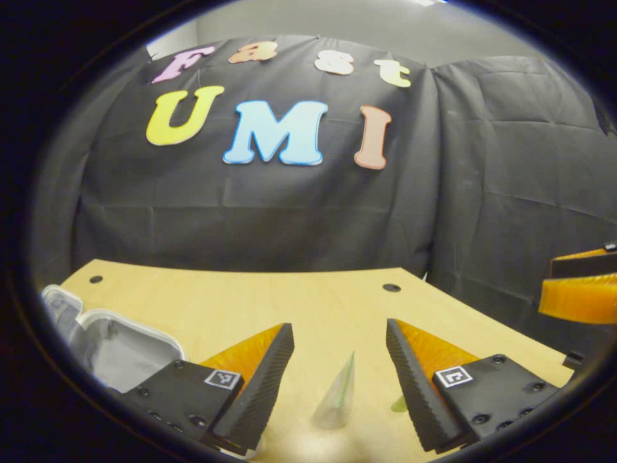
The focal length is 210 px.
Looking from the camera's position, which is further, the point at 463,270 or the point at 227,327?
the point at 463,270

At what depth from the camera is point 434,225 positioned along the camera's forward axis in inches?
37.04

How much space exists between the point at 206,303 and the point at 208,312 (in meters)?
0.042

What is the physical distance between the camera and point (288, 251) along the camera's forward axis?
0.892m

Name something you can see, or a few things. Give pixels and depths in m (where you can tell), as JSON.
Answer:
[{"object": "wooden table", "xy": [312, 303], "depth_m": 0.535}, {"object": "pale translucent tube", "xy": [337, 394]}]

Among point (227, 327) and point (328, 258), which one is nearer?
point (227, 327)

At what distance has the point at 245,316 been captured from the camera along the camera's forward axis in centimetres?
43.9

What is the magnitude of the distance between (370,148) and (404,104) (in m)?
0.410

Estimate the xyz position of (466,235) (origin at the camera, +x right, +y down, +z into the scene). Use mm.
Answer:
(823, 19, 850)

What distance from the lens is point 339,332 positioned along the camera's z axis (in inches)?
15.85

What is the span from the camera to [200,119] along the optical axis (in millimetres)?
695

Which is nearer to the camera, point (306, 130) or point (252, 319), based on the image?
point (252, 319)

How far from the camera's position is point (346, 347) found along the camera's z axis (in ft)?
1.134

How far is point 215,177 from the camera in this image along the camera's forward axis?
770 millimetres

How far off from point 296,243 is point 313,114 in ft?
2.119

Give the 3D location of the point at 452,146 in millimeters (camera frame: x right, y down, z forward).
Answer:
(742, -532, 816)

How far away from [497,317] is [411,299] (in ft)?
1.944

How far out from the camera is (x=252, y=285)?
617 millimetres
